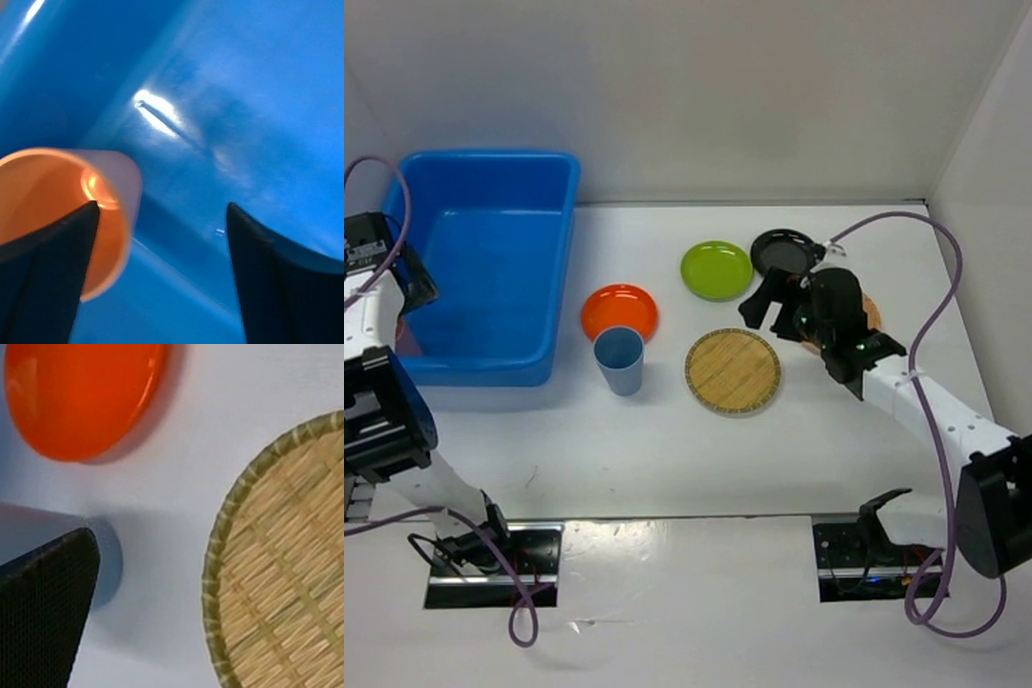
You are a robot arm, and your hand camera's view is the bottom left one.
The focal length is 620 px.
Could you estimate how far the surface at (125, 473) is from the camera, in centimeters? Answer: 40.6 centimeters.
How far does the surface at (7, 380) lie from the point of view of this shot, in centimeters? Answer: 46.0 centimeters.
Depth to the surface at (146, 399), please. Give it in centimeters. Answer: 37.7 centimeters.
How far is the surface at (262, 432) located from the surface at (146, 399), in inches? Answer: 3.2 inches.
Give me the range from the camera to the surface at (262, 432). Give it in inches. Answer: 13.2 inches.
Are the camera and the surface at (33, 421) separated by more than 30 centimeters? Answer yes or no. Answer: Yes.
